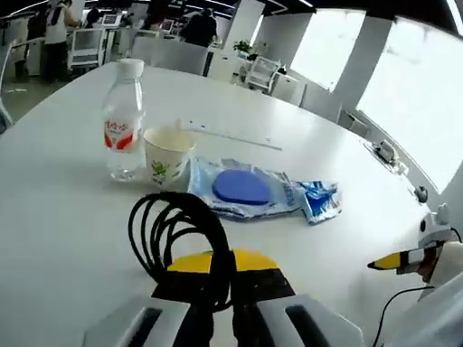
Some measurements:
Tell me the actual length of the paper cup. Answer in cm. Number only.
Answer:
8.4
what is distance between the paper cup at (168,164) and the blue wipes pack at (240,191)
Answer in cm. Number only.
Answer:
13.3
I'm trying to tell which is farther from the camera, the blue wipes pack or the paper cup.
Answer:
blue wipes pack
